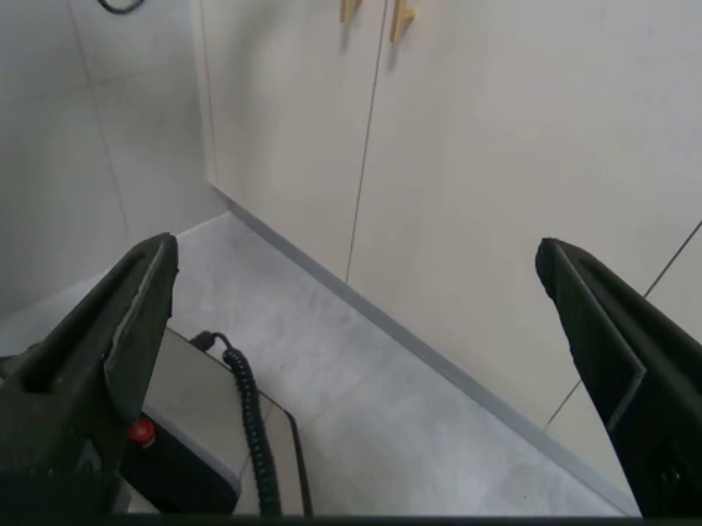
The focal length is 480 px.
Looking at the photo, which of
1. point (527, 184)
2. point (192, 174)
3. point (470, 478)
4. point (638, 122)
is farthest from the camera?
point (192, 174)

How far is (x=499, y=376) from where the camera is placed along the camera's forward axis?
726 millimetres

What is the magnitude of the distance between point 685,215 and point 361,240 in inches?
18.15

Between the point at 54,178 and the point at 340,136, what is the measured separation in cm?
53.5

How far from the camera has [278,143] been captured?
850 millimetres

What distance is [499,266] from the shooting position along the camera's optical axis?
0.63 meters

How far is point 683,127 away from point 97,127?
2.851 feet

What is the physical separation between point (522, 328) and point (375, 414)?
308mm

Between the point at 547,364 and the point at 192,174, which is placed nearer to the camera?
the point at 547,364

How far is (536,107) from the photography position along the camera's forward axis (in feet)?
1.64

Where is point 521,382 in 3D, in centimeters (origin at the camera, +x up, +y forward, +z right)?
(-17.5, 70.0, 24.8)

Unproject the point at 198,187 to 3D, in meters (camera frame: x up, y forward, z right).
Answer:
(0.172, 1.075, -0.352)

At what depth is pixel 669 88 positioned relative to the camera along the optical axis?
1.364 feet

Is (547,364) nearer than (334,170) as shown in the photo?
Yes

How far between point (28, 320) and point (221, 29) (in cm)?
68.2

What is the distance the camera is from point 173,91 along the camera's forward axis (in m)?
0.91

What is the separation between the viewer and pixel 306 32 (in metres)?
0.68

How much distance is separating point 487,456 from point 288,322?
17.00 inches

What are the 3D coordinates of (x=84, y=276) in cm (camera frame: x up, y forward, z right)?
(-3.1, 98.2, -57.1)

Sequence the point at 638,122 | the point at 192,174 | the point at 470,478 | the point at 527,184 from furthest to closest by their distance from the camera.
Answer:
the point at 192,174
the point at 470,478
the point at 527,184
the point at 638,122

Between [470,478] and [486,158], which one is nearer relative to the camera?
[486,158]

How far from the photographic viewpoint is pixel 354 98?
674 mm

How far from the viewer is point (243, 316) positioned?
0.95 meters
